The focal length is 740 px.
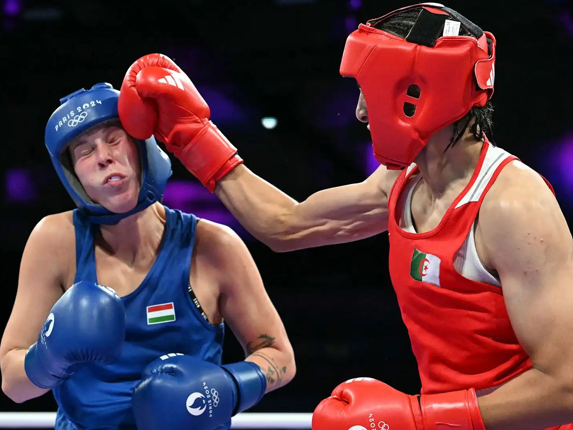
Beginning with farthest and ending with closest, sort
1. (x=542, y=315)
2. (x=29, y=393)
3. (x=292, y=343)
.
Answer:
(x=292, y=343)
(x=29, y=393)
(x=542, y=315)

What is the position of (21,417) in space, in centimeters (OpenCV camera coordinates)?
(-94, 71, 265)

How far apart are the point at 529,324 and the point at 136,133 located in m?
1.09

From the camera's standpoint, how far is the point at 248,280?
6.99 feet

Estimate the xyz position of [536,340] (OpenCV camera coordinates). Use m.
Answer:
(0.48, 0.24, 1.42)

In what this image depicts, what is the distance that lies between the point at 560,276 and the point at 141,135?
43.7 inches

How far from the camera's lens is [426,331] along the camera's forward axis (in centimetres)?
161

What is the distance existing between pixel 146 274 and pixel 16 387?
1.46 ft

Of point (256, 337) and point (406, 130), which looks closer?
point (406, 130)

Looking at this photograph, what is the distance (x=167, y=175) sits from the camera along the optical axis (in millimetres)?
2049

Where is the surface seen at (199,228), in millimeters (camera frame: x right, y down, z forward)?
(-250, 38, 2147)

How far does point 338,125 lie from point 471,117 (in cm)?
232

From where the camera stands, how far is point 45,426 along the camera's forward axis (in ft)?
8.56

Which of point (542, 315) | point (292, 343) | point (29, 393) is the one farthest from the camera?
point (292, 343)

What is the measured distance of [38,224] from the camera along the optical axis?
2.08 metres

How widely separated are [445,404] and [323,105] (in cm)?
267

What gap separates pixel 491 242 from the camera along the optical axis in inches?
57.6

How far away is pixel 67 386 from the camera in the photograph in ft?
6.56

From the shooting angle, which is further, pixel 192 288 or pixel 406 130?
pixel 192 288

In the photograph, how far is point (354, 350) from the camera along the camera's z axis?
3972 mm

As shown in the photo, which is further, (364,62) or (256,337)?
(256,337)

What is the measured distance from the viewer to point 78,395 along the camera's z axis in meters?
1.98

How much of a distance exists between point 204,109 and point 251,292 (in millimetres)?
535
